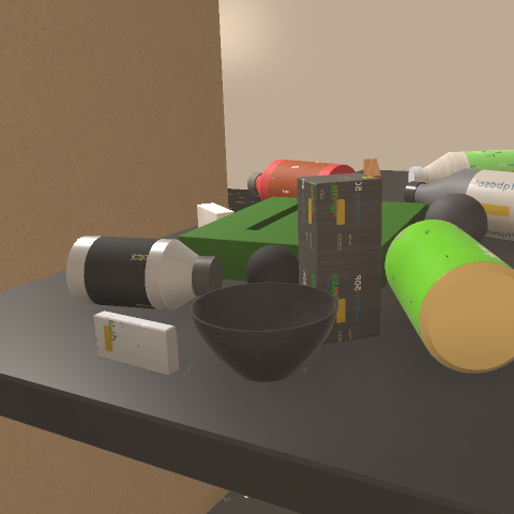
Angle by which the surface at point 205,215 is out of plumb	1°
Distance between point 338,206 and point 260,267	107 mm
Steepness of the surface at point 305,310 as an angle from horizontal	63°
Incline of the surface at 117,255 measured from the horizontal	45°
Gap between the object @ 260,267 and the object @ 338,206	44 mm
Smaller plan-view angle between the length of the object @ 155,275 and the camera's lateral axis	18°
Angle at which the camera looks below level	15°
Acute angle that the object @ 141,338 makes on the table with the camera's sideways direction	33°
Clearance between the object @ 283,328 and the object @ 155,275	57 mm
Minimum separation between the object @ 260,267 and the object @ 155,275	18 mm
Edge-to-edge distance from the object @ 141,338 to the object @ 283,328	12 mm
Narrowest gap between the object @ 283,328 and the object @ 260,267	67 mm
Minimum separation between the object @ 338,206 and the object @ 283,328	4 mm
